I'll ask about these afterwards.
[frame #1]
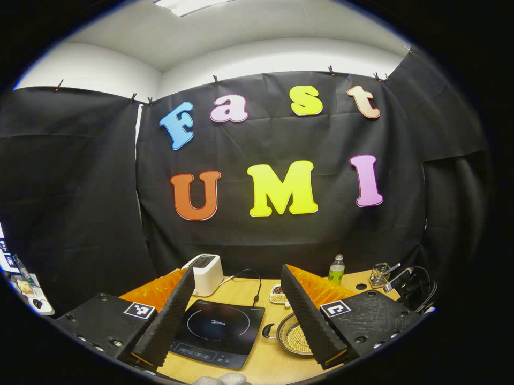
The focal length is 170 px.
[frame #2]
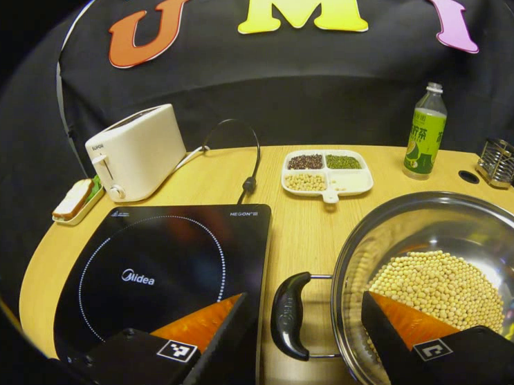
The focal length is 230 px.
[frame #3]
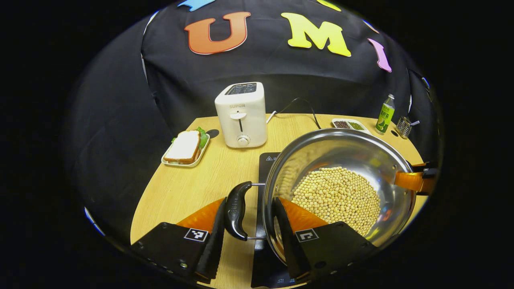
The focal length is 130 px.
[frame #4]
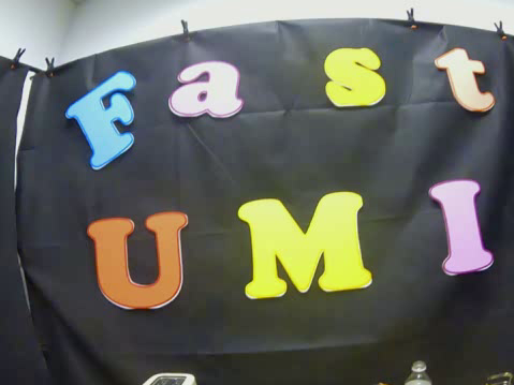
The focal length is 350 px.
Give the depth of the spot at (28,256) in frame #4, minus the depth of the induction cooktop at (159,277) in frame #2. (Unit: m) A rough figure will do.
0.76 meters
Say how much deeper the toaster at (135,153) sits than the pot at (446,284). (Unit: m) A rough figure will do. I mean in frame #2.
0.22 meters
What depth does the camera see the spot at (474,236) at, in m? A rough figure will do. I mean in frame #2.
0.16 meters
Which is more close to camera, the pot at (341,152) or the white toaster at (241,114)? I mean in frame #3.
the pot
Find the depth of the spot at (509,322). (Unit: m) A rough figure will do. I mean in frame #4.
0.73 meters
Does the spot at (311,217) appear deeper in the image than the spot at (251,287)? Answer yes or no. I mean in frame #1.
yes
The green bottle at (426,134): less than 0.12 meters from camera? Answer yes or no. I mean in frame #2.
no
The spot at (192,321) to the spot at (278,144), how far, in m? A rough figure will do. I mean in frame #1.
0.96 meters
